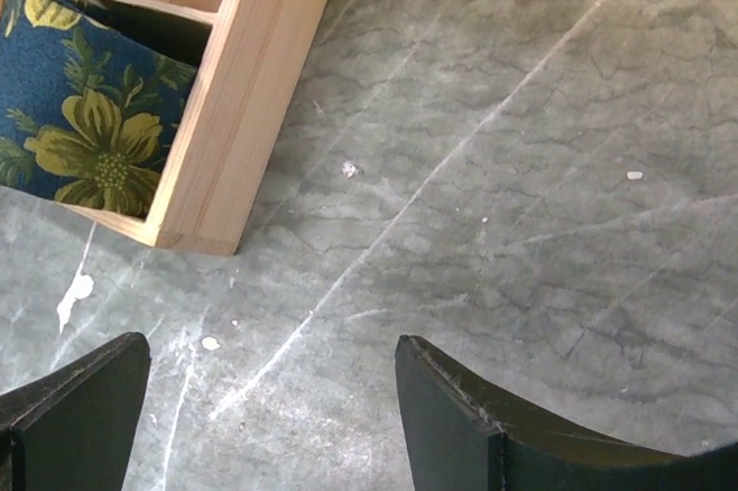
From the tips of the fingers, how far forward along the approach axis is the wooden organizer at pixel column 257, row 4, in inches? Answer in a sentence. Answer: Moving straight along its axis, the tool tip reaches the level of the wooden organizer at pixel column 257, row 4 after 4.5 in.
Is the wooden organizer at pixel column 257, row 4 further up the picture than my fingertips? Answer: Yes.
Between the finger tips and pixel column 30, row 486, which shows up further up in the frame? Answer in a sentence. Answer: In the frame, the finger tips appear further up.
